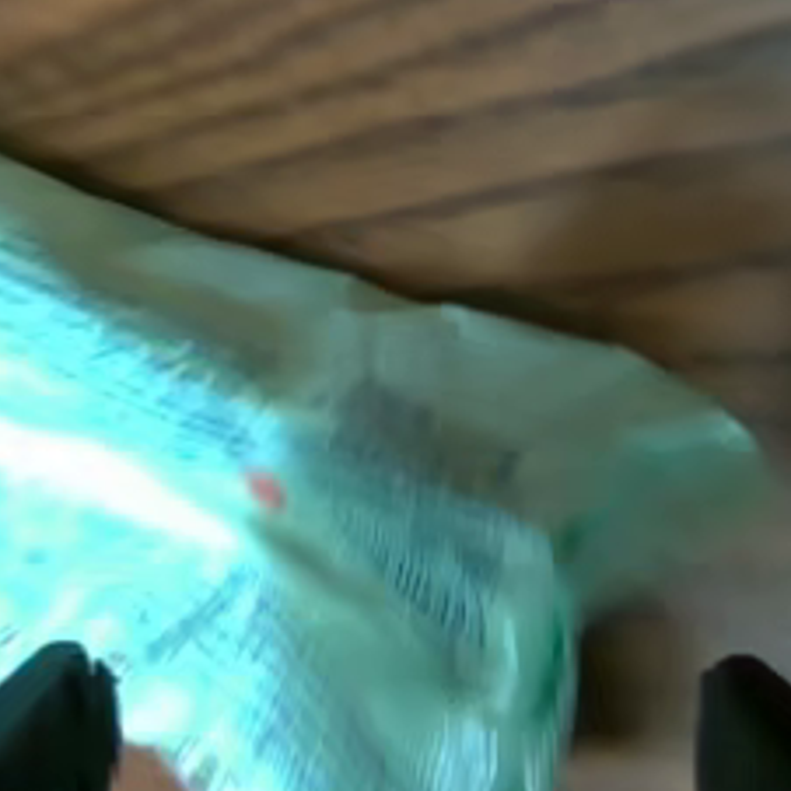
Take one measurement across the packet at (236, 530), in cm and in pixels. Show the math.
Real size: about 6.1 cm
Opposite edges: (166, 756), (317, 272)
Apparent size = sqrt((317 - 166)^2 + (756 - 272)^2) = 507 px
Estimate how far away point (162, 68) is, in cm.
13.6
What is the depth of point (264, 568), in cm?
12.2
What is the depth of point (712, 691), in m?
0.092
